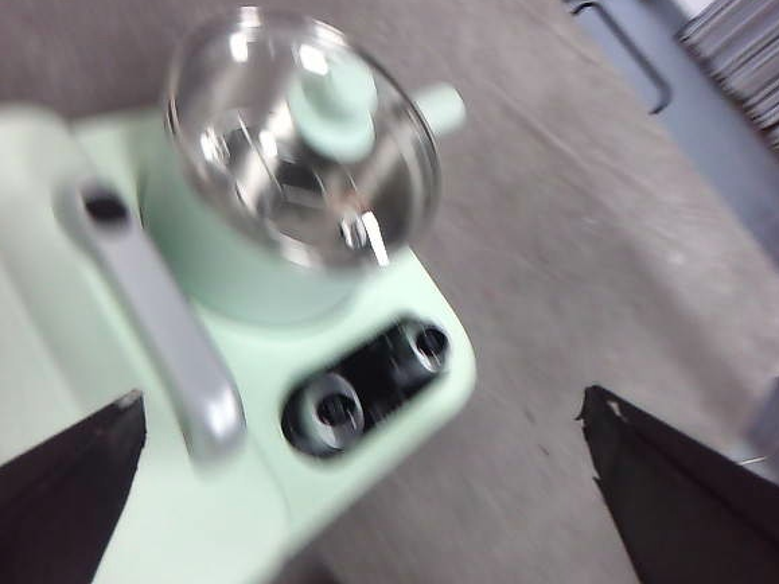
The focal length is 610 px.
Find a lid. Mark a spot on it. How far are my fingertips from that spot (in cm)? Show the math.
Where the fingertips would meet: pixel (370, 408), depth ≈ 12.3 cm
Lid: pixel (303, 143), depth ≈ 31.2 cm
Forward = object depth - fingertip depth = 31.2 - 12.3 = 18.9 cm
Right of the fingertips ≈ -3.3 cm
Down from the fingertips ≈ -9.0 cm
Distance = √(forward² + right² + down²) = √(18.9² + (-3.3)² + (-9.0)²) = 21.2 cm
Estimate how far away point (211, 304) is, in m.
0.348
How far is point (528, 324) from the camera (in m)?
0.549
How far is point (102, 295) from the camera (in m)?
0.295
